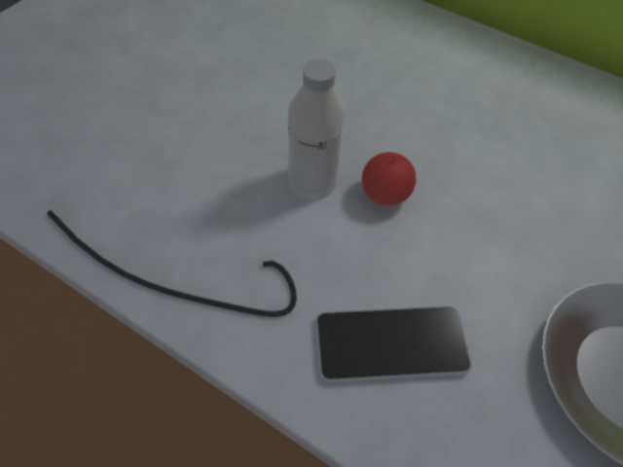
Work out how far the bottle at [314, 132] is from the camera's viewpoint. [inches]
19.6 inches
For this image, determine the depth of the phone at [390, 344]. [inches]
19.2 inches
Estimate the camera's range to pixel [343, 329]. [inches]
19.5 inches
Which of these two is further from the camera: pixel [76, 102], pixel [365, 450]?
pixel [76, 102]
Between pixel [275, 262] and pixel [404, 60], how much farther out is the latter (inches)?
7.6 inches
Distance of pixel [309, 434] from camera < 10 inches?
no
